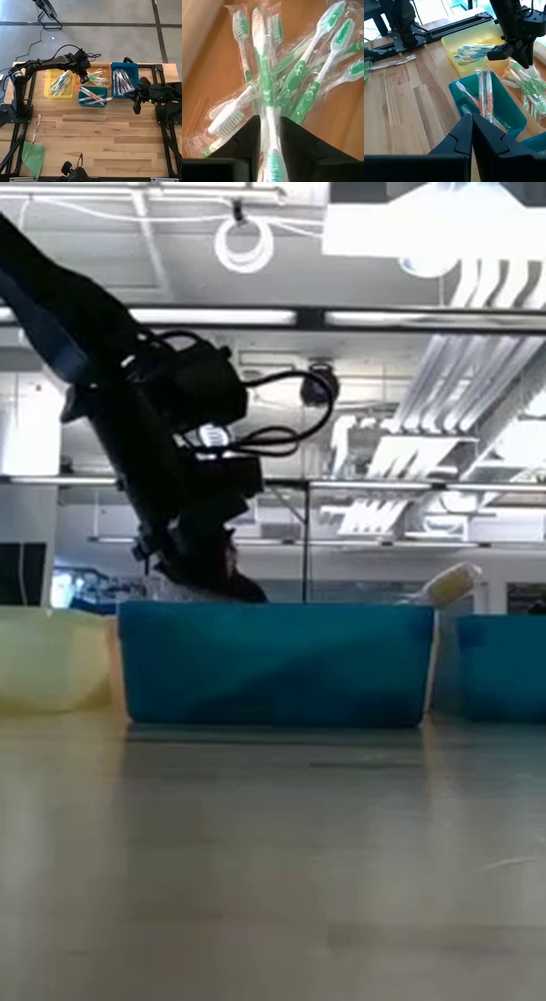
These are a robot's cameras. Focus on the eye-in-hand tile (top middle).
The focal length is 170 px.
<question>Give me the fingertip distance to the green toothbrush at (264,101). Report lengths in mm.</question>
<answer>Close to 36 millimetres.</answer>
